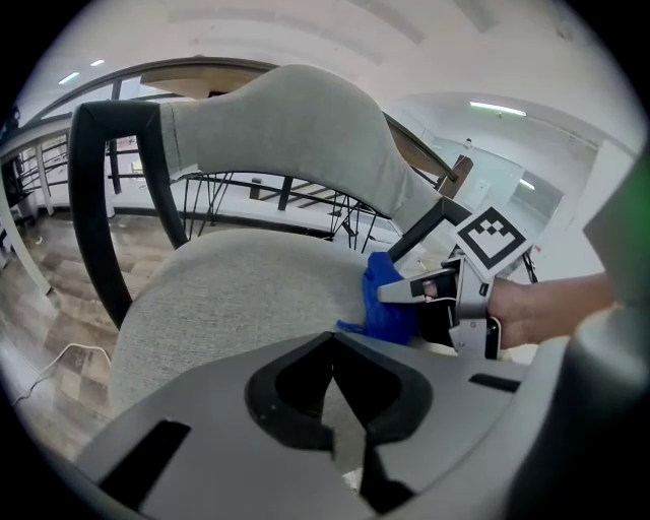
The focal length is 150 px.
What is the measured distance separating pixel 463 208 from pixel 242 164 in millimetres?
412

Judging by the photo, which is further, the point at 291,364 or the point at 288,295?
the point at 288,295

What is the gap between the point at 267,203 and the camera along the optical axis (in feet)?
3.67

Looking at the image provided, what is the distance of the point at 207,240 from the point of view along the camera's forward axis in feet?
0.68

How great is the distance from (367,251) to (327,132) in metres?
0.65

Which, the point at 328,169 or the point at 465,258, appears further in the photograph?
the point at 328,169

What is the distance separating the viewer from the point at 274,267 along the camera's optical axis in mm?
211

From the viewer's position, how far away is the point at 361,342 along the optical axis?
0.283 ft

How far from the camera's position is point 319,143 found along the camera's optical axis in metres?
0.29

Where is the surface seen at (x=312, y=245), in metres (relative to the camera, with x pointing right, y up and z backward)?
(-0.032, 0.028, -0.303)

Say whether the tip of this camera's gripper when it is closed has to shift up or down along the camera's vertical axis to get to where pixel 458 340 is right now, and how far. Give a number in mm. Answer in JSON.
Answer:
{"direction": "down", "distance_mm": 29}

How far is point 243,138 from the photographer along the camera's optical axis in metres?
0.21

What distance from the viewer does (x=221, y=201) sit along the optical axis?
925 millimetres

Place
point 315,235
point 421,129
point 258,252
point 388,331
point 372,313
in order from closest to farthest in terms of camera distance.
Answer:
point 388,331 → point 372,313 → point 258,252 → point 315,235 → point 421,129

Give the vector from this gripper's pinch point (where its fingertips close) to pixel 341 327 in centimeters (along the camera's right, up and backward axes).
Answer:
(0.7, -2.5, -5.6)

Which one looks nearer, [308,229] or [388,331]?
[388,331]

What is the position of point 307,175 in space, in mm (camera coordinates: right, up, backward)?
(-49, 196, -328)

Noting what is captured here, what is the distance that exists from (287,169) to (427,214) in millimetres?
309

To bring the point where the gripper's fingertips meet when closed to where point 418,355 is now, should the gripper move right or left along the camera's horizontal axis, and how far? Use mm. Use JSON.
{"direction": "right", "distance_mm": 37}

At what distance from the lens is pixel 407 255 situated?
1073mm

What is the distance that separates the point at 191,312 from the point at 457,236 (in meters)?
0.28

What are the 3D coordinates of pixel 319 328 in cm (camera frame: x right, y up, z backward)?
(-1.0, -7.5, -15.7)

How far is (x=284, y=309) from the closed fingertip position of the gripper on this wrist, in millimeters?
77

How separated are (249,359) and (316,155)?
14.51 inches

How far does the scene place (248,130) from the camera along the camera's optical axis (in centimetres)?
20.9

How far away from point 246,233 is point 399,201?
32.5 centimetres

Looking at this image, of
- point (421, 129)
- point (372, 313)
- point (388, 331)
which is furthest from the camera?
point (421, 129)
